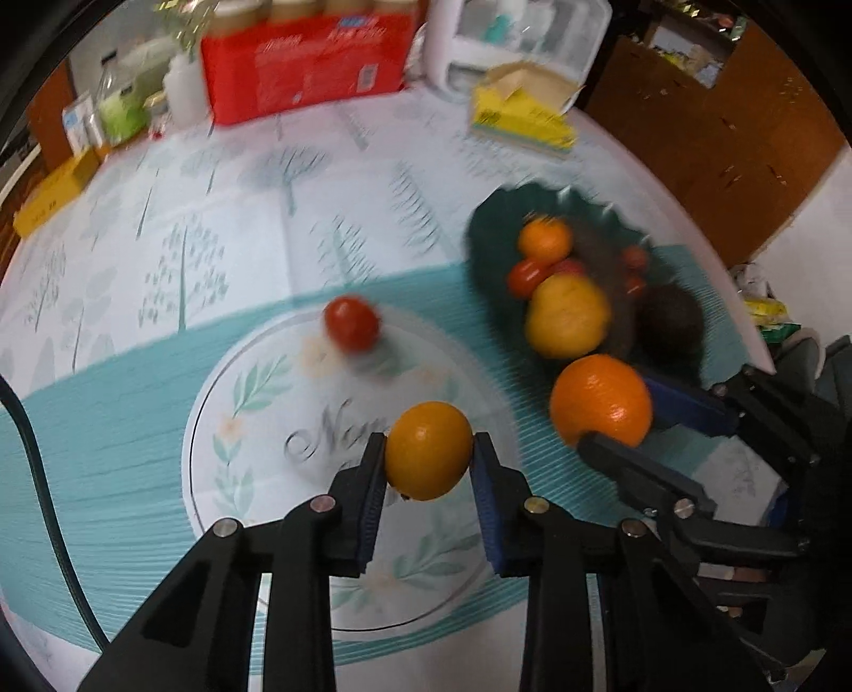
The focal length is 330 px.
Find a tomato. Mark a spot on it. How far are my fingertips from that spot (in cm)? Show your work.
Where the fingertips would meet: pixel (423, 445), depth ≈ 13.1 cm
Tomato: pixel (353, 325), depth ≈ 17.6 cm
Forward = object depth - fingertip depth = 17.6 - 13.1 = 4.5 cm
Right of the fingertips ≈ -3.8 cm
Down from the fingertips ≈ -5.4 cm
Total distance = √(forward² + right² + down²) = √(4.5² + (-3.8)² + (-5.4)²) = 8.0 cm
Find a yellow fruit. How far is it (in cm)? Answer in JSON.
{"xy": [430, 443], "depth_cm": 10.5}
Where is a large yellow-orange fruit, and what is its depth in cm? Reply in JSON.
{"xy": [599, 395], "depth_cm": 10.9}
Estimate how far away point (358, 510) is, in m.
0.08
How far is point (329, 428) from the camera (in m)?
0.17
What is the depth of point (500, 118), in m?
0.30
